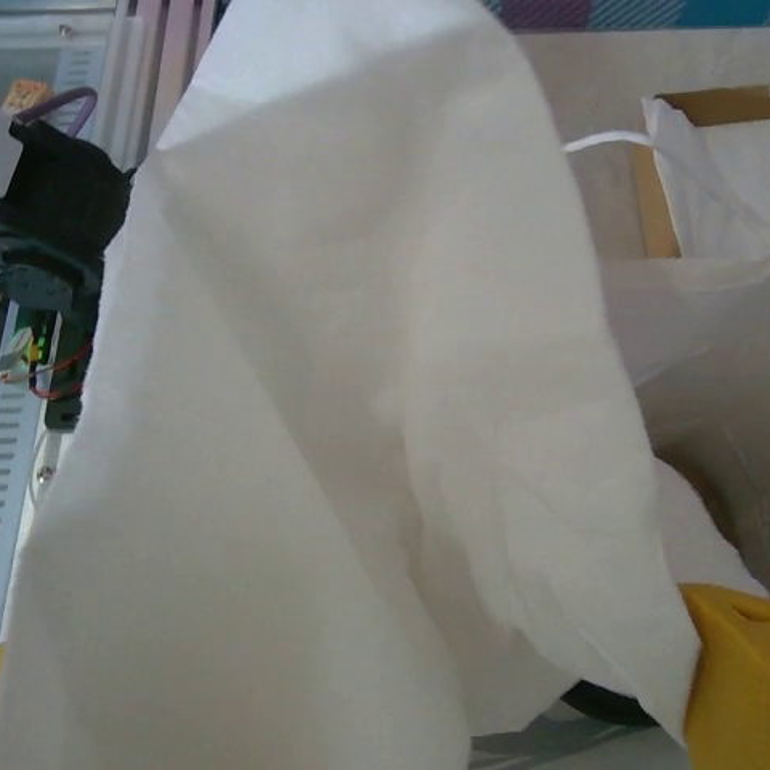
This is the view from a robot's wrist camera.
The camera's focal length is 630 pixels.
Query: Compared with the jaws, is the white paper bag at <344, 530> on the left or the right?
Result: left
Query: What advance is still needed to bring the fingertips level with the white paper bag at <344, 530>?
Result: 0.9 centimetres
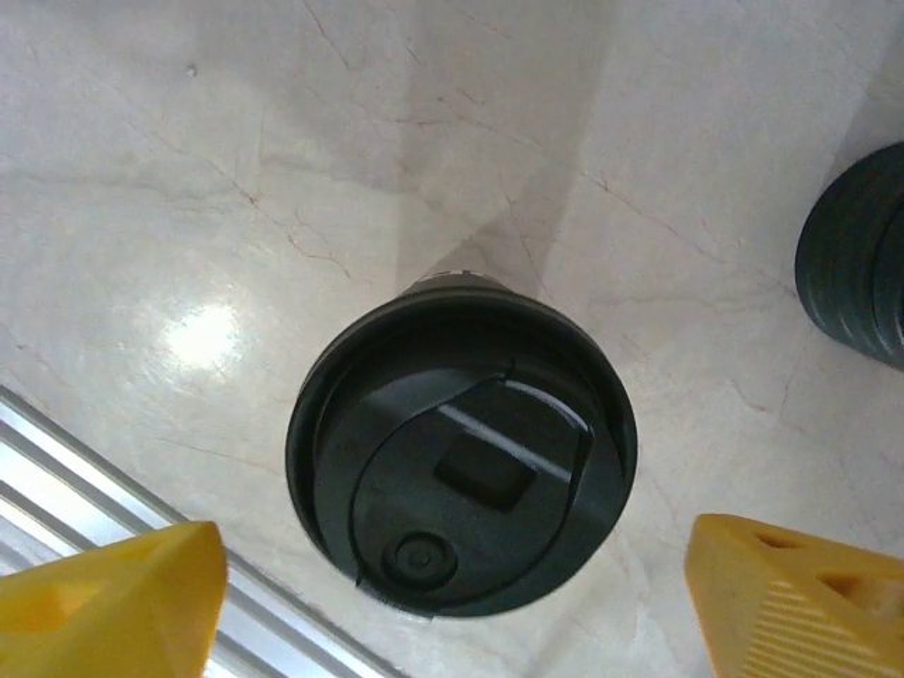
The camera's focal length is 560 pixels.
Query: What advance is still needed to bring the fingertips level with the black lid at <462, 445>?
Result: 3.3 centimetres
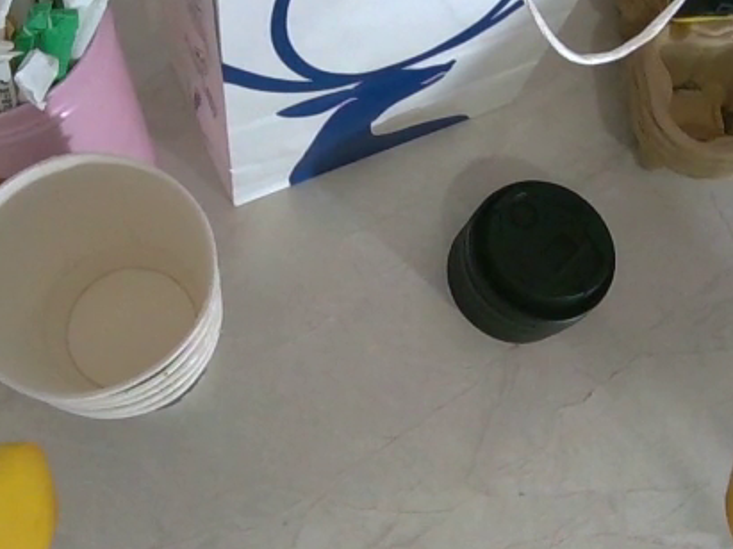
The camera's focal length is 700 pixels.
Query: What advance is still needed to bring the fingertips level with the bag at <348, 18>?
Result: 24.2 centimetres
